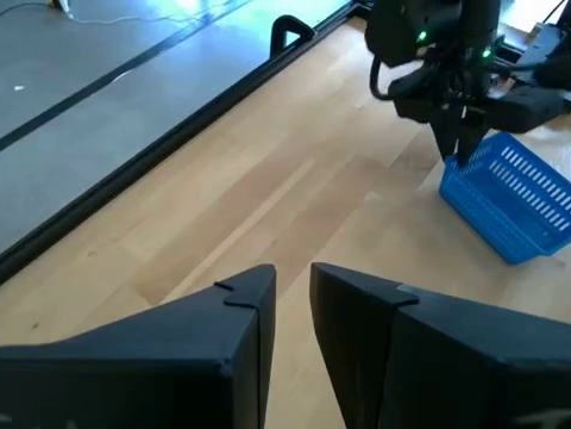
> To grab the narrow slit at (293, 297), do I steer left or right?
right
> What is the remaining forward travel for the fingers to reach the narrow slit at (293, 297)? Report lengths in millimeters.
268
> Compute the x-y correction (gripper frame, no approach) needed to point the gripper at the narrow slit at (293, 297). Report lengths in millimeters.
right: 32 and down: 168
